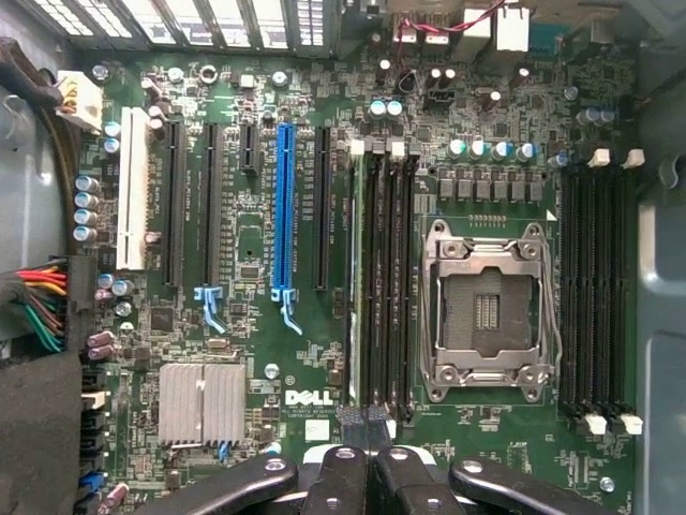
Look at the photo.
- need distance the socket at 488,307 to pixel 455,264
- Approximately 33 mm.
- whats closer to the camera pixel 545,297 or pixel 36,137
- Going with pixel 36,137.
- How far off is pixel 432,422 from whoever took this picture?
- Approximately 242 mm.
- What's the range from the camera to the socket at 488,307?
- Approximately 243 mm.
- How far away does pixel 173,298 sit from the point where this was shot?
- Its depth is about 237 mm.
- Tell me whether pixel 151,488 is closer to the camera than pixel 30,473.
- No.
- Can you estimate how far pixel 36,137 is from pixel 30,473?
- I'd say 159 mm.
